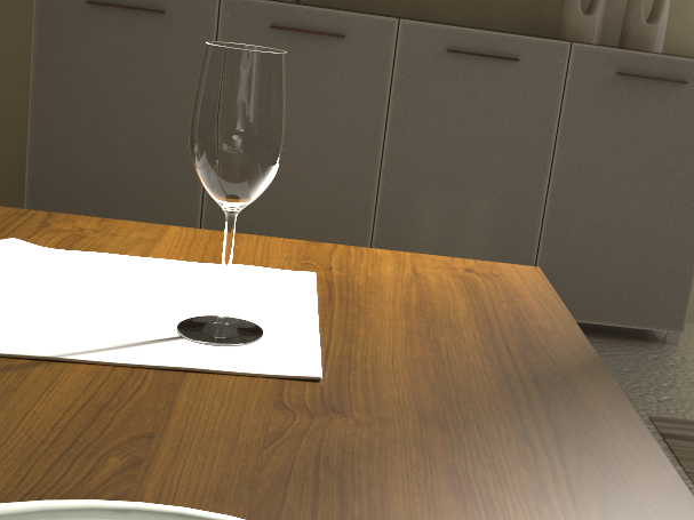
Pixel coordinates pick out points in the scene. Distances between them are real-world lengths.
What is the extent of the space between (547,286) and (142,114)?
8.19ft

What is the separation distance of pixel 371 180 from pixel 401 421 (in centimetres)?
275

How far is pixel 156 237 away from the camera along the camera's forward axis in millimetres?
1128

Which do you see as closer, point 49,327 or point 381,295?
point 49,327

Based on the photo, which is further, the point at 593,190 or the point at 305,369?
the point at 593,190

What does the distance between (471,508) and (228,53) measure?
38cm

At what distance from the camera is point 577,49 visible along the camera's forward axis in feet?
10.9

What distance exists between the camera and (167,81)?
3361 mm

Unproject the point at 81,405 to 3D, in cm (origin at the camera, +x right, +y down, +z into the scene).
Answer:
(-17, 10, 69)

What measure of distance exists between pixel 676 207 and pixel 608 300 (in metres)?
0.40

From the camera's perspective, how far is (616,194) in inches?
136

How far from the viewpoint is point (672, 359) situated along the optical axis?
11.3ft

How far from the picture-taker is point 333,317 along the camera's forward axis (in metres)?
0.92

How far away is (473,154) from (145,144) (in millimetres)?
1092

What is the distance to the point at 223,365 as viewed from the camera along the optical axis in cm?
77

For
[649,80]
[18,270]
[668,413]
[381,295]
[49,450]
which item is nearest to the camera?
[49,450]

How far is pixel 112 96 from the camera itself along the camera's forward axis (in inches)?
133

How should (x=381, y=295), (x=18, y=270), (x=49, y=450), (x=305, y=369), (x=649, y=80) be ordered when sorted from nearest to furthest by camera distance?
(x=49, y=450) < (x=305, y=369) < (x=18, y=270) < (x=381, y=295) < (x=649, y=80)

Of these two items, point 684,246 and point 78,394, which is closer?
point 78,394

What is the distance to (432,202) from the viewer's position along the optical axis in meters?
3.46

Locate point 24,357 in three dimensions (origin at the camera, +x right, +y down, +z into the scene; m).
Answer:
(-0.23, 0.07, 0.75)

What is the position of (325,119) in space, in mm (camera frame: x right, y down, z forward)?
(-71, -469, 3387)

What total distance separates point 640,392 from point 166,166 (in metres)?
1.71
